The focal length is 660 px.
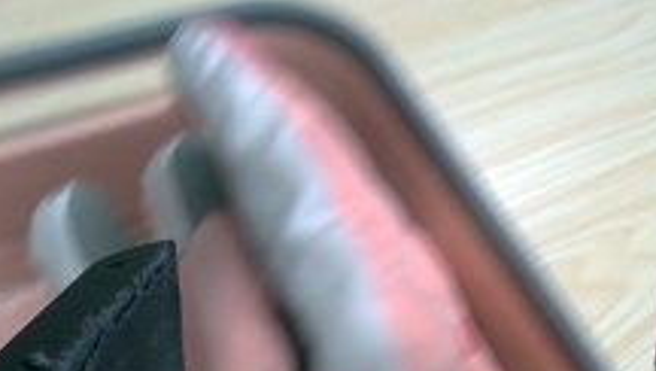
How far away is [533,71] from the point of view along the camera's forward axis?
1.200ft

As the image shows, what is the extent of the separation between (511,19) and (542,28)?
19 millimetres

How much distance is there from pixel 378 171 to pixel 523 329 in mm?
73

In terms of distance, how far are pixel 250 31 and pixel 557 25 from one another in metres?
0.24

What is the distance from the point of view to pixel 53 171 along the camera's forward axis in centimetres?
22.7

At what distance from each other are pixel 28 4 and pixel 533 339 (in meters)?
0.27

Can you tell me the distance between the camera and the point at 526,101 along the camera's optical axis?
0.35 metres

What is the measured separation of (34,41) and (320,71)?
0.515 feet

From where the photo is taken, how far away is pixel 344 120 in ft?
0.76

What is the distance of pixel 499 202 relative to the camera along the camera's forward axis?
0.31 m

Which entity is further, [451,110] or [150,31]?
[451,110]

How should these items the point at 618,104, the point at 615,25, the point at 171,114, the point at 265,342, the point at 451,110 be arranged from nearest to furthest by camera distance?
1. the point at 265,342
2. the point at 171,114
3. the point at 451,110
4. the point at 618,104
5. the point at 615,25

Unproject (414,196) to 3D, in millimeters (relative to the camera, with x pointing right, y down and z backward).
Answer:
(29, 4, -217)

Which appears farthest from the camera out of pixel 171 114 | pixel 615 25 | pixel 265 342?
pixel 615 25

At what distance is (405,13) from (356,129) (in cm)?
16.2

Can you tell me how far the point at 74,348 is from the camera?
68 mm

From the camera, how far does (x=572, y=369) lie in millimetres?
181

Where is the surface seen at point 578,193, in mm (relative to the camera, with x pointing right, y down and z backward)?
(126, 4, -324)

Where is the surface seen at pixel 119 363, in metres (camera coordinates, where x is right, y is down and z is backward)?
(-0.024, 0.020, -0.075)

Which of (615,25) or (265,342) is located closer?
(265,342)

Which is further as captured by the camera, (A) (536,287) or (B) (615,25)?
(B) (615,25)

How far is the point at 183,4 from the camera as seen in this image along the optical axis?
1.118ft

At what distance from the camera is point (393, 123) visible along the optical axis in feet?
0.72
